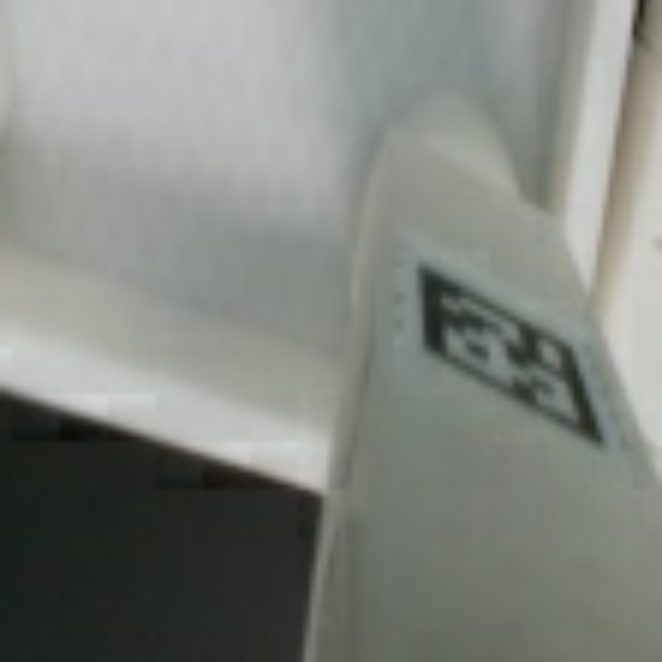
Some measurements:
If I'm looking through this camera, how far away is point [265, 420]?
about 179 mm
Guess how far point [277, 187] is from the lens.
about 195 mm
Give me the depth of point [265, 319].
about 200 mm
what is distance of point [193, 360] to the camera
about 186 mm
